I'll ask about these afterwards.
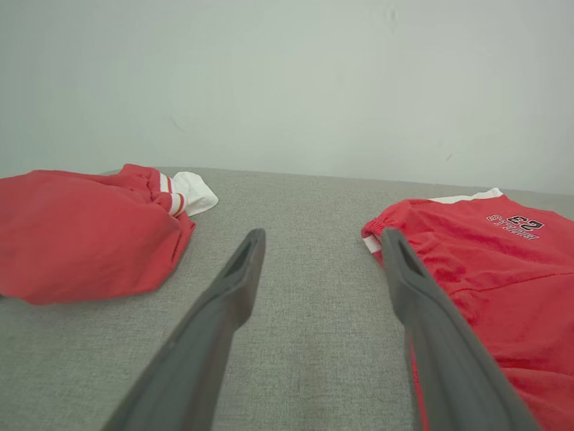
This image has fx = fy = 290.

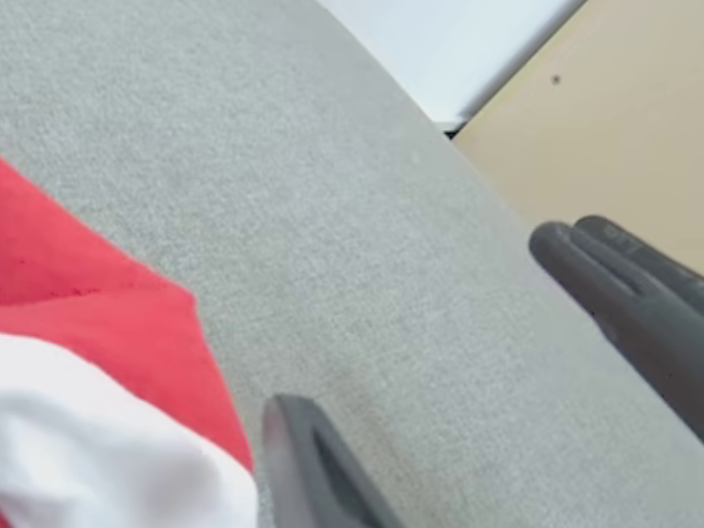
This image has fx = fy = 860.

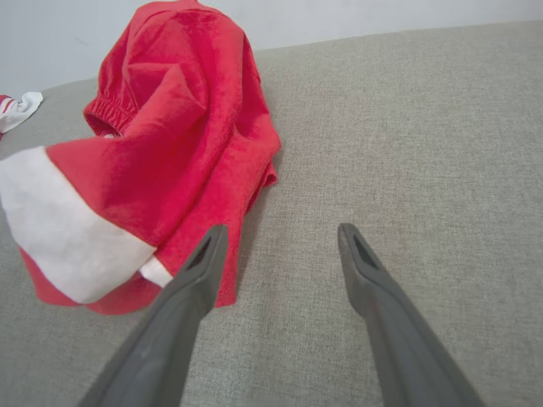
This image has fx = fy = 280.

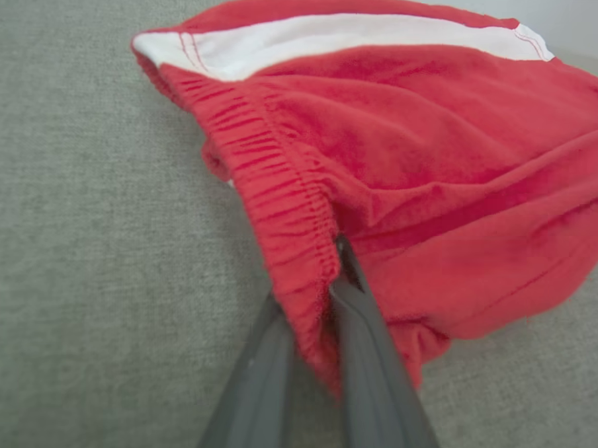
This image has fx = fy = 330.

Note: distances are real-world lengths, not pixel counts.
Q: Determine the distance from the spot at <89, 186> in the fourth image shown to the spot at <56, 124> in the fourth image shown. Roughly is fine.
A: approximately 3 centimetres
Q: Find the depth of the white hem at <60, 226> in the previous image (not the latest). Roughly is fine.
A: approximately 12 centimetres
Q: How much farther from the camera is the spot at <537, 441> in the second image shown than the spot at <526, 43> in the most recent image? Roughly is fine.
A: 19 centimetres
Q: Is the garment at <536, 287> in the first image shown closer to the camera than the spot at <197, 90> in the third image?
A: no
